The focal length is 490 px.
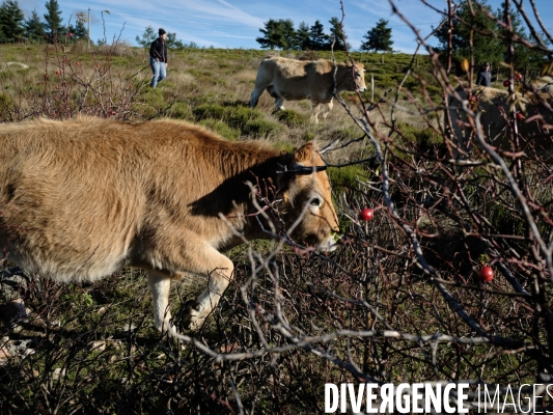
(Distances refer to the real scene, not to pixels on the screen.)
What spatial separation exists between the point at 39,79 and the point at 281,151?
45.8 feet

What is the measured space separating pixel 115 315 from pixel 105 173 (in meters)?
1.49

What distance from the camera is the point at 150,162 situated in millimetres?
4340

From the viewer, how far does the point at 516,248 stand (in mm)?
4544

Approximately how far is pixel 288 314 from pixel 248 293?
0.52 m

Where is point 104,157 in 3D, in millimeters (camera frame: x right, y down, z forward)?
(-1484, -434, 4255)

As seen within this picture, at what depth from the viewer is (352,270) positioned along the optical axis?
4.28 metres

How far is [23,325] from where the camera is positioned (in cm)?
469

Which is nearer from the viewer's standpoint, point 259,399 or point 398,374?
point 259,399

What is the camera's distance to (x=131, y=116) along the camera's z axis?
8021mm

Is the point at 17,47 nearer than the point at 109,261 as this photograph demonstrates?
No

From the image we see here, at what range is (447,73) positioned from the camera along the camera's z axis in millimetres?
1757

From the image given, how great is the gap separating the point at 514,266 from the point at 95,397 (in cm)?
280

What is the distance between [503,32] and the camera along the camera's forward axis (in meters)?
1.91

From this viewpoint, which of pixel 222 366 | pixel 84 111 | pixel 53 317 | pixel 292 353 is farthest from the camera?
pixel 84 111

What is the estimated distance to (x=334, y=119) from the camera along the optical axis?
1863cm

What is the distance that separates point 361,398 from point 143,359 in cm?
130

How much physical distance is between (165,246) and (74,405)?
5.36 feet

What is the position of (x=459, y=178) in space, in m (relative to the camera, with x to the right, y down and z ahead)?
(0.79, -0.12, 2.11)

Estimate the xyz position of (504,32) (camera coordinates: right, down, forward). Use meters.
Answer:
(0.87, -0.67, 1.87)

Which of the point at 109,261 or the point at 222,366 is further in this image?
the point at 109,261

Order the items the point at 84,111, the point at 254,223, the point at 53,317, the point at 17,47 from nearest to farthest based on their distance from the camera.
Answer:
the point at 53,317, the point at 254,223, the point at 84,111, the point at 17,47

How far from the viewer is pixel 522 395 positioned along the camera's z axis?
2419 millimetres
